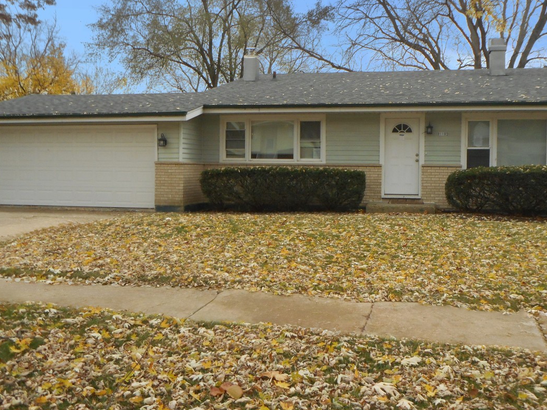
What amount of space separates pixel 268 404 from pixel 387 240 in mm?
5598

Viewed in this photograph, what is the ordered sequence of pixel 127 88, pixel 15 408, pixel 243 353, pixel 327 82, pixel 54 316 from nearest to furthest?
pixel 15 408 < pixel 243 353 < pixel 54 316 < pixel 327 82 < pixel 127 88

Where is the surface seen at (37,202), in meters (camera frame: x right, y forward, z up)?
(-6.45, 15.08, 0.09)

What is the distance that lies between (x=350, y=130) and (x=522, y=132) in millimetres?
4249

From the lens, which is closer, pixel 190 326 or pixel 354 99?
pixel 190 326

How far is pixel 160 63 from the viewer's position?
2887 cm

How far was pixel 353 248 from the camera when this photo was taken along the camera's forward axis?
26.5ft

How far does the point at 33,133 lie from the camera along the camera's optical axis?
49.2 ft

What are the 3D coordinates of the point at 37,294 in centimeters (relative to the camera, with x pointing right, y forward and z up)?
(-257, 606, -98)

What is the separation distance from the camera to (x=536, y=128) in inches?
512

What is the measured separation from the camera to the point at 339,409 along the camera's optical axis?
10.9 feet

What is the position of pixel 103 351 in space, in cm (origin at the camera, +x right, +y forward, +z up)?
(-131, 427, -113)

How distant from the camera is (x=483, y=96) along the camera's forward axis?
42.1 feet

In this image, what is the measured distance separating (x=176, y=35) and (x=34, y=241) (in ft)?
68.9

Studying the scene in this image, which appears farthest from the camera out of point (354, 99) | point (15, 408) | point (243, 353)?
point (354, 99)

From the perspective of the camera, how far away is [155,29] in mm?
28136

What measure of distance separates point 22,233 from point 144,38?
67.9 feet

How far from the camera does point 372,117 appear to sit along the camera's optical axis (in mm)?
13821

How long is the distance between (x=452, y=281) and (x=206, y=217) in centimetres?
628

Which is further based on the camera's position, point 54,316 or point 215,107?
point 215,107

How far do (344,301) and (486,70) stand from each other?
1400cm

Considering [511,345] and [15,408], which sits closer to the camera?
[15,408]

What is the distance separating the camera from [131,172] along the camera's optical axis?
46.7 ft
